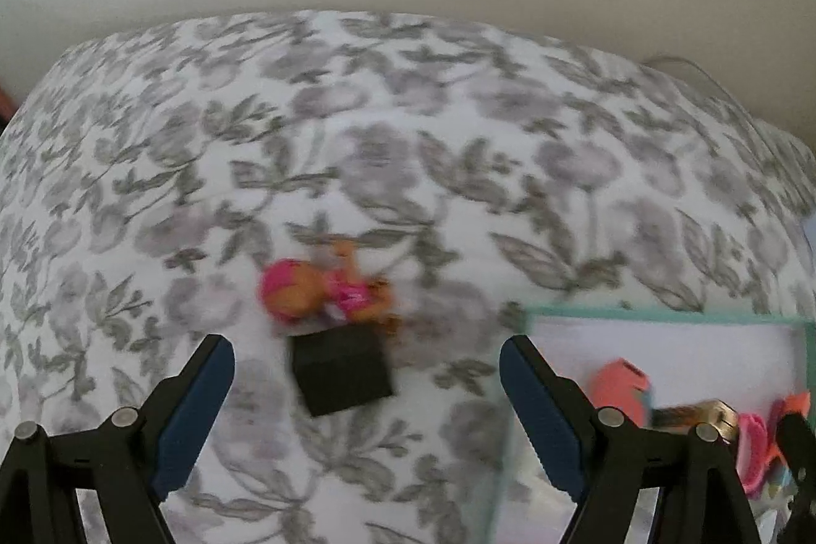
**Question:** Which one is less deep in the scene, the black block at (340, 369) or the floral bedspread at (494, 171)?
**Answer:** It's the black block.

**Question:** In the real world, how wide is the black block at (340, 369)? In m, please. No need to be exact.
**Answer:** 0.05 m, roughly.

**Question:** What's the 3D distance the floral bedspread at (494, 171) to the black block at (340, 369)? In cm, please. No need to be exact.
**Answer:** Roughly 17 cm.

